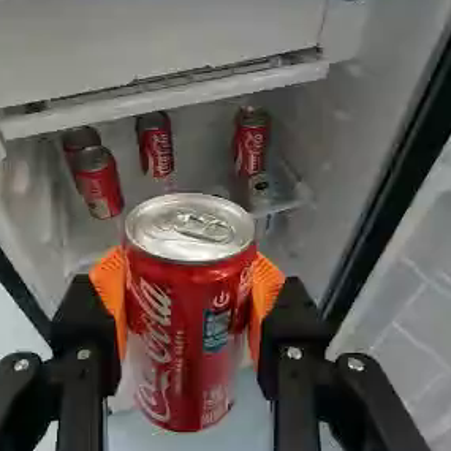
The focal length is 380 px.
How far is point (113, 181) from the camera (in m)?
0.56
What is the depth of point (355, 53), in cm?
42.5
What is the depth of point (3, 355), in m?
0.84
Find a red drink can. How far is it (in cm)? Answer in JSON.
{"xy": [94, 166], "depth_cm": 52.8}
